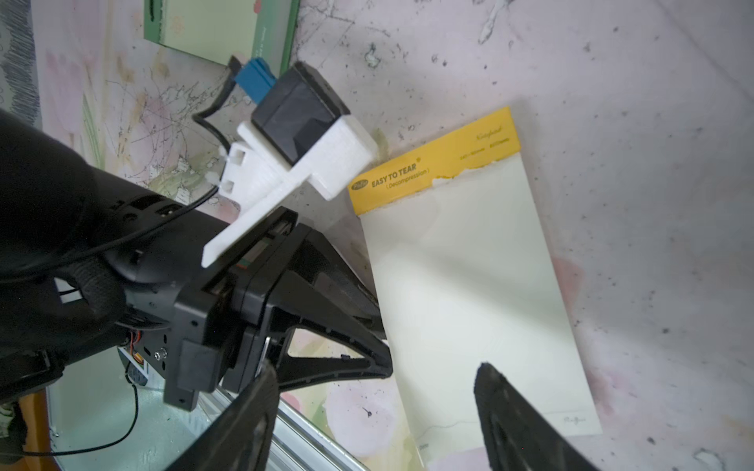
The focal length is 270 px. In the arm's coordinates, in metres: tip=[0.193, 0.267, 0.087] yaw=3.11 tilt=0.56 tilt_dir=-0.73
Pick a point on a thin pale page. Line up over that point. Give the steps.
Thin pale page: at (472, 306)
Spot straight below the gripper: (424, 311)
Offset right in the picture ≈ 0.027 m
Offset up in the picture ≈ 0.007 m
Picture right, in the arm's axes = (cos(yaw), sin(yaw)) = (cos(3.11), sin(3.11)) = (-1.000, 0.032)
Picture up, in the arm's axes = (-sin(yaw), cos(yaw)) = (-0.032, -1.000)
Move = offset right × picture right + offset up × picture up = 0.027 × (-1.000, 0.032) + 0.007 × (-0.032, -1.000) = (-0.027, -0.006) m
Goal = tip + move = (0.193, 0.267) + (-0.027, -0.006) = (0.166, 0.261) m
Length of the move = √((-0.027)² + (-0.006)²) = 0.028 m
Lined up before the move (within 0.02 m)? 0.028 ≥ 0.02, so no
